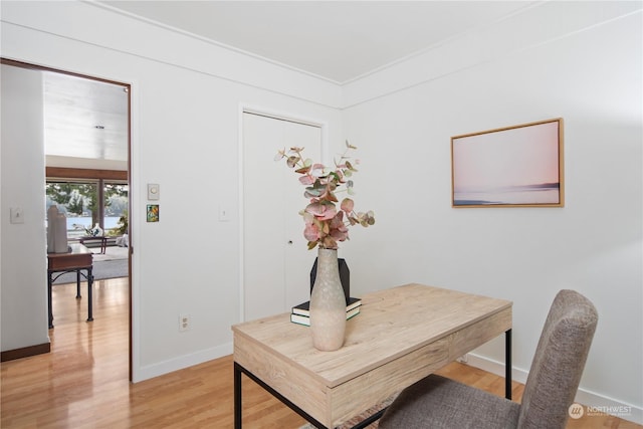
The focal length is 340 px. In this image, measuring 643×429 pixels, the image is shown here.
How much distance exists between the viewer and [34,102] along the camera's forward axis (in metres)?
2.88

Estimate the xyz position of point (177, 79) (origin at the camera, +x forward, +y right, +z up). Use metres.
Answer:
(2.59, -1.09, 1.01)

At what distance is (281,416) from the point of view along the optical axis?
6.47ft

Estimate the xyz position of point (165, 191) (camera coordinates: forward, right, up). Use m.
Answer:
(2.53, -1.15, 0.17)

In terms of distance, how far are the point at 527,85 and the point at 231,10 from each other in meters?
2.07

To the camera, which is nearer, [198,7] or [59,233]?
[198,7]

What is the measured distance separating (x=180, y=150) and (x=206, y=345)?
154 centimetres

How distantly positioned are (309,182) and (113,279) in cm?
617

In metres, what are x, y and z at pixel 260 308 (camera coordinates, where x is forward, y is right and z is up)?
(3.11, -0.55, -0.86)

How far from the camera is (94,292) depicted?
5.03m

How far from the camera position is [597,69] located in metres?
2.04

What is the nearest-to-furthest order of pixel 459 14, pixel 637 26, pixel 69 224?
pixel 637 26 < pixel 459 14 < pixel 69 224

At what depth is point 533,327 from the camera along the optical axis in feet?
7.54

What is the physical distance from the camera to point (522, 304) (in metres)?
2.35

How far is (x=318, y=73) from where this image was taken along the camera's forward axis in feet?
11.1

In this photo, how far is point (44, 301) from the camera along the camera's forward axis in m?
2.90

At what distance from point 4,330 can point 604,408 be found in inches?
167

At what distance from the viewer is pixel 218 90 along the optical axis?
2801mm

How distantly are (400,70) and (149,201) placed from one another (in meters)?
2.36

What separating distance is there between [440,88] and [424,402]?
2.37 m

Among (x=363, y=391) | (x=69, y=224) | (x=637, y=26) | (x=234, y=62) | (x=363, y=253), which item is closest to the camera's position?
(x=363, y=391)

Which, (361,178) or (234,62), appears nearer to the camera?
(234,62)

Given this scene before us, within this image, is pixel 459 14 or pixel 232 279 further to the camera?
pixel 232 279
